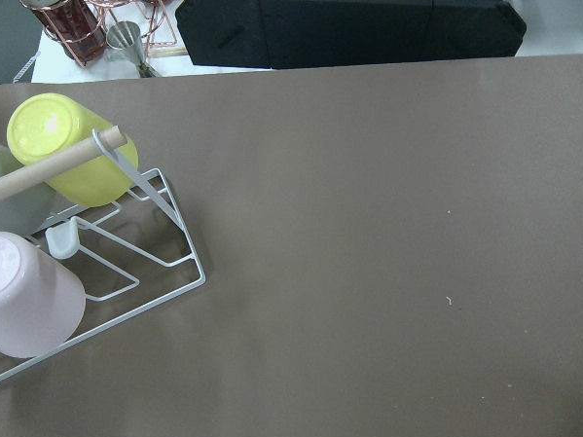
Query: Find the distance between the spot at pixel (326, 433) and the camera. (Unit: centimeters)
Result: 38.5
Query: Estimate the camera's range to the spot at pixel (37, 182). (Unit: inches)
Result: 11.7
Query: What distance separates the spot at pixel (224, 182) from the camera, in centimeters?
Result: 47.2
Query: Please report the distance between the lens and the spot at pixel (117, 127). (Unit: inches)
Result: 11.7
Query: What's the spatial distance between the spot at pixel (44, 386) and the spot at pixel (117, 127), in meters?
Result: 0.271
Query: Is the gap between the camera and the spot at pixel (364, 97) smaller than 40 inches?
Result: Yes
